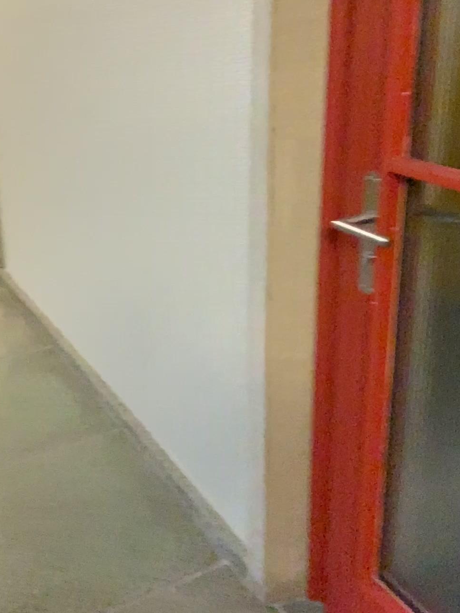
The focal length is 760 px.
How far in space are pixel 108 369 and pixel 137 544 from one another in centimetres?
71

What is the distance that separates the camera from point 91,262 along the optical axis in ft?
8.39

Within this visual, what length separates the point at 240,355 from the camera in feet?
5.81

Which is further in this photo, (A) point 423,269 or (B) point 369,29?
(A) point 423,269

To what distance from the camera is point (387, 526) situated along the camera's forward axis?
1616 mm

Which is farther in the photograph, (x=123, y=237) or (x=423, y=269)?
(x=123, y=237)

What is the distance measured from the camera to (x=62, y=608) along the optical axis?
1.84m

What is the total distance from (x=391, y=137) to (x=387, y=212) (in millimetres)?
140

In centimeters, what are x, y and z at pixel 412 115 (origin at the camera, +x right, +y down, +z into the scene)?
(31, -32, 126)

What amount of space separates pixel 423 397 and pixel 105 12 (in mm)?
1353

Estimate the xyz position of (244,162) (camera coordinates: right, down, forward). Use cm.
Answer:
(3, -30, 156)

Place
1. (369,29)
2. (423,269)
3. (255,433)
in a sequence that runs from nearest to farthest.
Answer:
(369,29)
(423,269)
(255,433)

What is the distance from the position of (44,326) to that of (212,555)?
1.46 meters

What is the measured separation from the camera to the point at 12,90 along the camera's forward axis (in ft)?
9.72

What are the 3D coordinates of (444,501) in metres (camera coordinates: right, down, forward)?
(0.56, 0.51, 2.06)

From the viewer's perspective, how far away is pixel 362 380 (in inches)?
58.6

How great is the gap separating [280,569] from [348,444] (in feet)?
1.51

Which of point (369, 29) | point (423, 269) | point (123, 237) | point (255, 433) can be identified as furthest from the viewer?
point (123, 237)

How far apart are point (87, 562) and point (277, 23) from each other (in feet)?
4.58

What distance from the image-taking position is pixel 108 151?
2215mm

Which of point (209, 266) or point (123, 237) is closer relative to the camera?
point (209, 266)

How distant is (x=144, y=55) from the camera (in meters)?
1.88

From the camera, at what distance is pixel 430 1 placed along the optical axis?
1186 mm
